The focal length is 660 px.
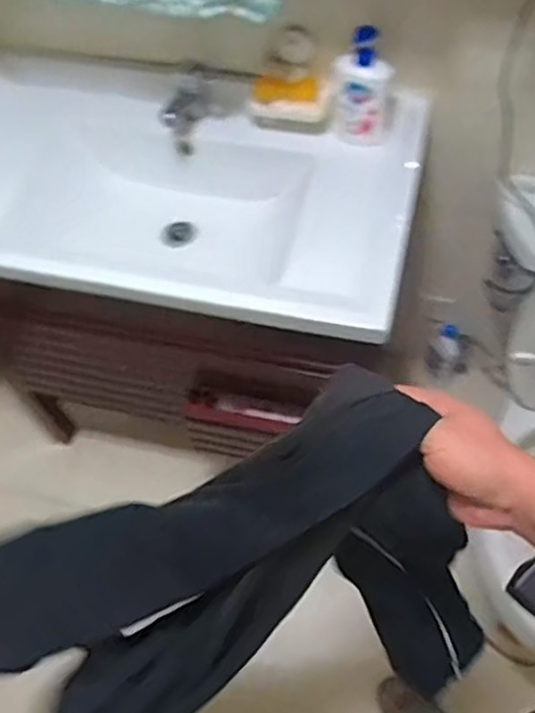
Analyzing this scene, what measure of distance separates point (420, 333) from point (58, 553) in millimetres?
1147

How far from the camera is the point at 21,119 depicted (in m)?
1.161

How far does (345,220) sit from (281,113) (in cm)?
23.9

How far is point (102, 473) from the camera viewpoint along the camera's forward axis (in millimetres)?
1787

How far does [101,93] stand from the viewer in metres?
1.178

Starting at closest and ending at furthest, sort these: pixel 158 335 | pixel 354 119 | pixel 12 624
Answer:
pixel 12 624 → pixel 354 119 → pixel 158 335

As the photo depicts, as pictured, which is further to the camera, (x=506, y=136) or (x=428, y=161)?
(x=428, y=161)

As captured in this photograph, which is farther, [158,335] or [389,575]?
[158,335]

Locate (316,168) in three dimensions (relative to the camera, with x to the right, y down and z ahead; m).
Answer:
(0.087, -0.333, 1.148)

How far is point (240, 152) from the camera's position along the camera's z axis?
1.167 m

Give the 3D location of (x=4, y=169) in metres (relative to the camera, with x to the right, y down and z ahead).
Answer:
(-0.450, -0.321, 1.129)

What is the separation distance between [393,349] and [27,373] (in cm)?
84.9

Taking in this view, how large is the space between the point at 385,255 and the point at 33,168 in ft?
2.081

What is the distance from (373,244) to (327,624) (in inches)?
35.33

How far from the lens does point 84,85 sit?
118.5 cm

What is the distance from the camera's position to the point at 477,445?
0.464m

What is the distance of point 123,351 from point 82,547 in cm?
61.7

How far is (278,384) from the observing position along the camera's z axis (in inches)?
47.35

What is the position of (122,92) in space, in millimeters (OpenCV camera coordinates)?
(-261, -477, 1173)

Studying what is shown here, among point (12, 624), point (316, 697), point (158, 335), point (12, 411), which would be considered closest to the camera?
point (12, 624)

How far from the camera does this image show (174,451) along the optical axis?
1774 mm

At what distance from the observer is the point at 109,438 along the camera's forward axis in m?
1.775

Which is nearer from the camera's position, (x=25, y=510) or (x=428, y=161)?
(x=428, y=161)
